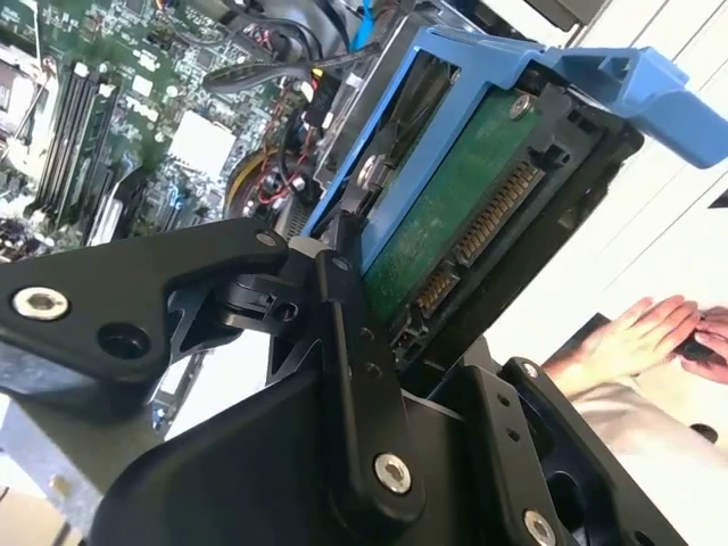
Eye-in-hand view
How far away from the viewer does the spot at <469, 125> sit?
11.4 cm
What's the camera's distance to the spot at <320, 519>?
6.2 cm
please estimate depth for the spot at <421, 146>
13.1 cm
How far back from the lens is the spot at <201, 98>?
36.7 cm
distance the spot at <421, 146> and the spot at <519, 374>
6.9 cm
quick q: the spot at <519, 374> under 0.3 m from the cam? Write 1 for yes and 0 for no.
1
